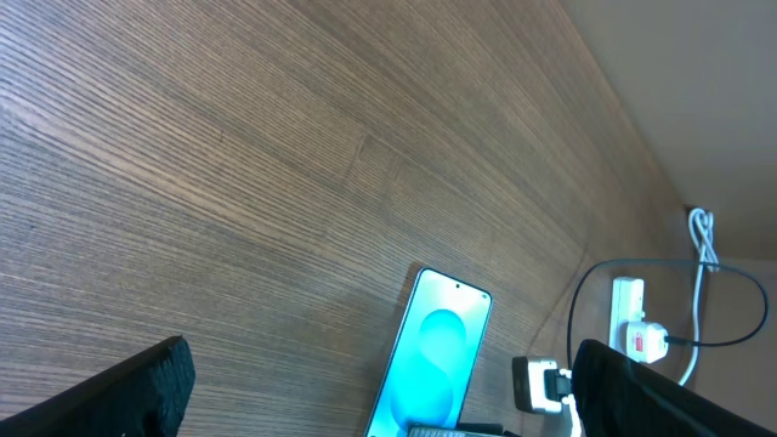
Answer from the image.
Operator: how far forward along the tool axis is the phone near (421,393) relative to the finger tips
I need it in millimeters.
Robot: Around 147 mm forward.
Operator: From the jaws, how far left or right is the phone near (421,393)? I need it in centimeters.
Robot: Just about 2.7 cm to the right.
